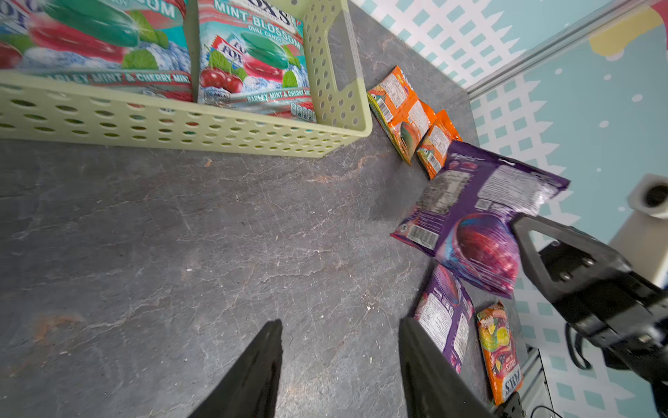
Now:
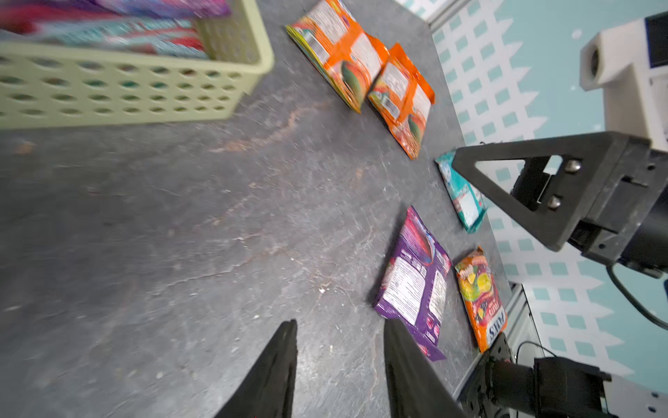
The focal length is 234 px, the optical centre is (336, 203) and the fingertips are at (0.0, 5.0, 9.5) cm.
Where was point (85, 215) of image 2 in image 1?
[232, 214]
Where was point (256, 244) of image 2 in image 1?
[327, 258]
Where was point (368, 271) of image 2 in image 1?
[404, 300]
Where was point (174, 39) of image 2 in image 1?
[301, 103]
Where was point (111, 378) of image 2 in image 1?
[232, 336]
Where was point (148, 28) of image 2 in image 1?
[290, 95]
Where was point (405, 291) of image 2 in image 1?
[435, 325]
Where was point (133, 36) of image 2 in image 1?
[281, 99]
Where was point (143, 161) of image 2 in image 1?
[267, 182]
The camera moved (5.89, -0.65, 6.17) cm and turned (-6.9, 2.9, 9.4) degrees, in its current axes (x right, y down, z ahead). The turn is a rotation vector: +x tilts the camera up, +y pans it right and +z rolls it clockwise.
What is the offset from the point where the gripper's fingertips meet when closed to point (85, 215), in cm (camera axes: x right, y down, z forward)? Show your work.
Same point in image 1: (232, 214)
Lens distortion: small
With the camera's turn undone = (232, 214) rotated by (6.9, -2.9, -9.4) degrees = (219, 204)
Disparity in x = 219 - 85 = 134 px
Pixels from centre = 219 - 336 = -117 px
Depth = (focal length · move right - pixels from centre · move ahead) / disparity = (234 · 5.89 - (-117) · 6.17) / 134 = (1378.26 - (-721.89)) / 134 = 2100.15 / 134 = 15.7 cm
Right of the camera = (x - centre x) · depth / focal length = (85 - 336) · 15.7 / 234 = -16.8 cm
Down from the camera = (y - centre y) · depth / focal length = (215 - 203) · 15.7 / 234 = 0.8 cm
Offset = (right, down, depth) - fingertips = (-16.8, 0.8, 15.7) - (0.0, 5.0, 9.5) = (-16.8, -4.2, 6.2) cm
If I closed now, would that point be between the fingertips? no
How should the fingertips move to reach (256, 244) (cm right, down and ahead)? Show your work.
Same point in image 1: (327, 258)
Lens distortion: small
With the camera's turn undone = (327, 258) rotated by (6.9, -2.9, -9.4) degrees = (322, 231)
Disparity in x = 322 - 256 = 66 px
Pixels from centre = 322 - 336 = -14 px
Depth = (focal length · move right - pixels from centre · move ahead) / disparity = (234 · 5.89 - (-14) · 6.17) / 66 = (1378.26 - (-86.38)) / 66 = 1464.64 / 66 = 22.2 cm
Right of the camera ≈ -7.7 cm
Down from the camera ≈ 3.7 cm
Offset = (right, down, depth) - fingertips = (-7.7, 3.7, 22.2) - (0.0, 5.0, 9.5) = (-7.7, -1.3, 12.7) cm
If I closed now, would that point be between the fingertips? no
